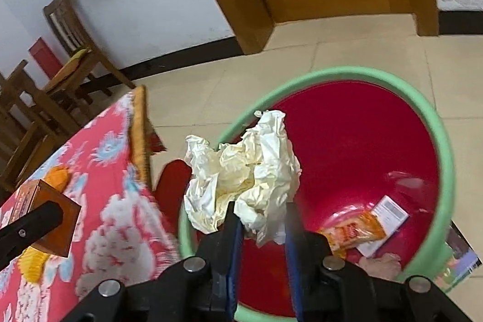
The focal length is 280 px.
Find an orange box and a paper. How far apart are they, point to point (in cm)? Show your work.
Orange box: at (35, 193), depth ~ 14.9 cm
Paper: at (255, 173), depth ~ 11.8 cm
Difference across the image ~ 16.1 cm
Depth difference = 14.9 - 11.8 = 3.1 cm
Distance = sqrt(difference across the image**2 + depth difference**2) = sqrt(16.1**2 + 3.1**2) = 16.4 cm
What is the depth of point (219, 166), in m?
0.128
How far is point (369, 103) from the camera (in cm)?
27.4
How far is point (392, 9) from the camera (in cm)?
119.4
